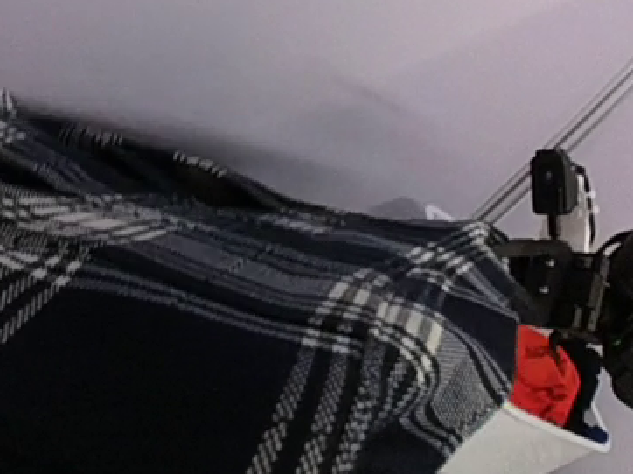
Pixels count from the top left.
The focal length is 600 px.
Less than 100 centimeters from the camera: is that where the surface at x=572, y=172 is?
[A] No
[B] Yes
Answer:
B
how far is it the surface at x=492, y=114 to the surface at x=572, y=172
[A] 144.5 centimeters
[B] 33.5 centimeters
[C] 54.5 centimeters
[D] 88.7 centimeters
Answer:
B
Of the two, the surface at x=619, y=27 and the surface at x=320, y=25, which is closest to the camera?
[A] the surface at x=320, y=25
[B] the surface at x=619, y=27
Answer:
A
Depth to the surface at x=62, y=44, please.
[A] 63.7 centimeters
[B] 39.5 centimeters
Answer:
B
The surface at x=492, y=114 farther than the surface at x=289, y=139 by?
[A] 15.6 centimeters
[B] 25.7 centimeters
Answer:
A
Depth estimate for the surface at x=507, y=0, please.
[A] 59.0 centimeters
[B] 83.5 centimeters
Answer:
A
